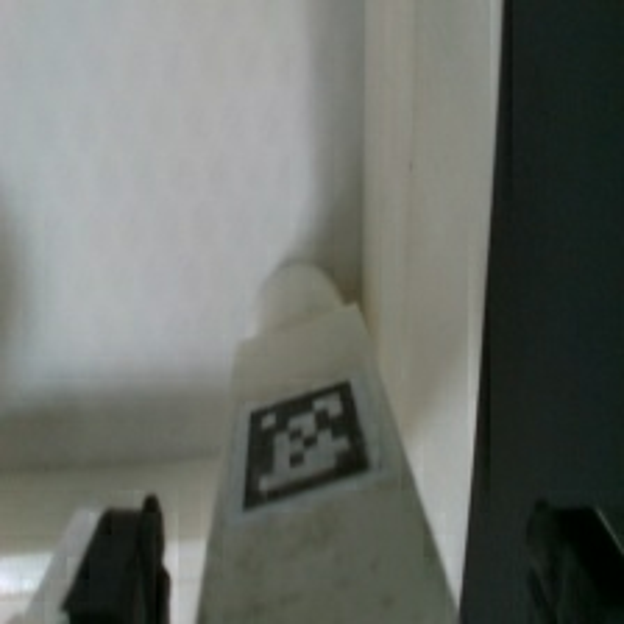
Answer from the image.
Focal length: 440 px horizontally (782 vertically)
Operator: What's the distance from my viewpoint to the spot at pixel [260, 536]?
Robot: 2.6 in.
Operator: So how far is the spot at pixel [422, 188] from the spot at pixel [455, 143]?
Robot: Best guess: 0.4 in.
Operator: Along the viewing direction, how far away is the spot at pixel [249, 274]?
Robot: It's 5.2 in away.
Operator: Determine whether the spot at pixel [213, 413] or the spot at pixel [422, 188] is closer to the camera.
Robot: The spot at pixel [422, 188] is closer to the camera.
